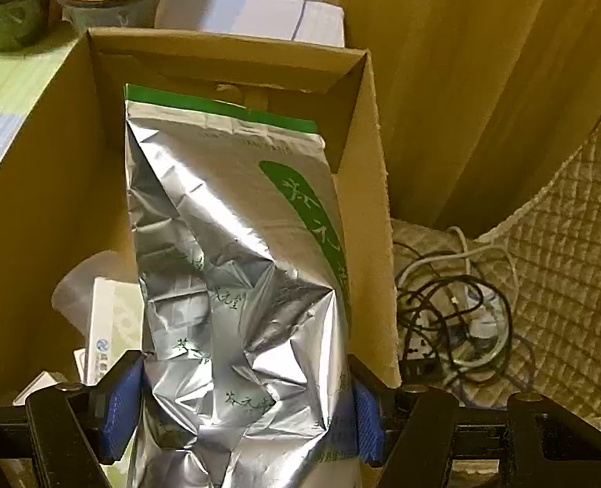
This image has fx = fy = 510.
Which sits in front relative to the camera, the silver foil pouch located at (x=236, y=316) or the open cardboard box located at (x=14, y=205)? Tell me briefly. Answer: The silver foil pouch, I think.
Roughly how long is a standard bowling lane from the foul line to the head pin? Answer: About 18 metres (60 feet)
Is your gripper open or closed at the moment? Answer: Partly open, around a bag
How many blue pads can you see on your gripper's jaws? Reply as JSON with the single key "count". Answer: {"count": 2}
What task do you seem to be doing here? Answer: Moving a silver foil bag into or out of a cardboard box.
